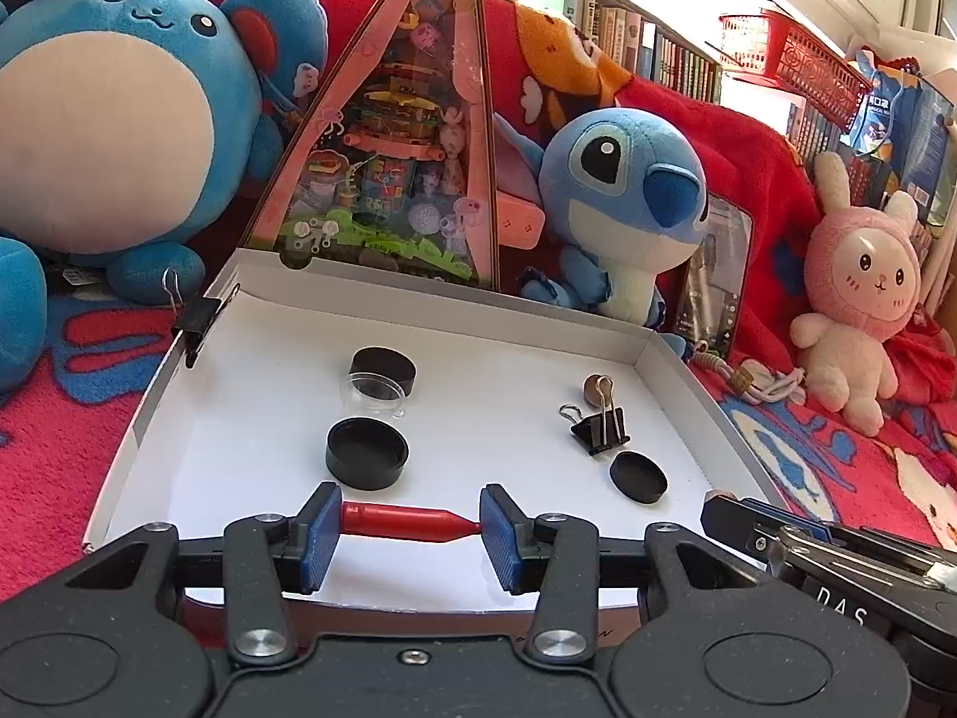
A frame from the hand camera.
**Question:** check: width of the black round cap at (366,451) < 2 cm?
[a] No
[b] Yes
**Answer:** a

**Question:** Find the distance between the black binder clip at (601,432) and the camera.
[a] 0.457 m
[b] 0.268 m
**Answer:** b

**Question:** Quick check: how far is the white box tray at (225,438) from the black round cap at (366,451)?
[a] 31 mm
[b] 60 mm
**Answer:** b

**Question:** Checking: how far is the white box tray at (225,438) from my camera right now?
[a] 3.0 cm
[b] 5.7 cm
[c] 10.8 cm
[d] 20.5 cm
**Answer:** d

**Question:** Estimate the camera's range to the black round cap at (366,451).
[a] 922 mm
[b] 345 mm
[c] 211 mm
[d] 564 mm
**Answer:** c

